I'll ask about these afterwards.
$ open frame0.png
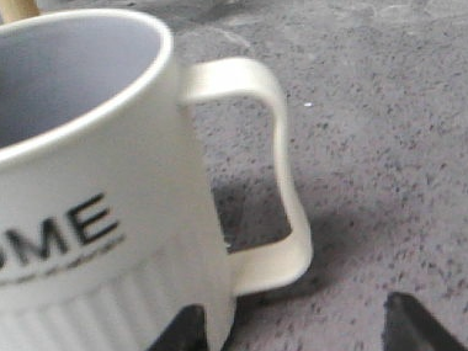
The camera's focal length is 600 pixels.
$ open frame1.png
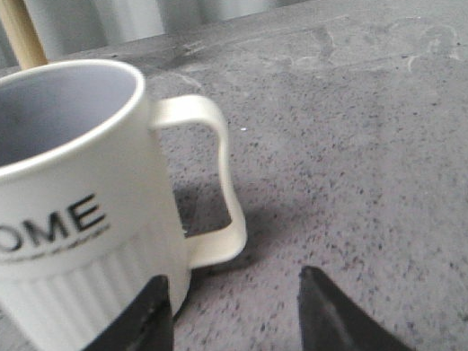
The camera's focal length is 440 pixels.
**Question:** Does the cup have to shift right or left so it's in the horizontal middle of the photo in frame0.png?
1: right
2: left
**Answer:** 1

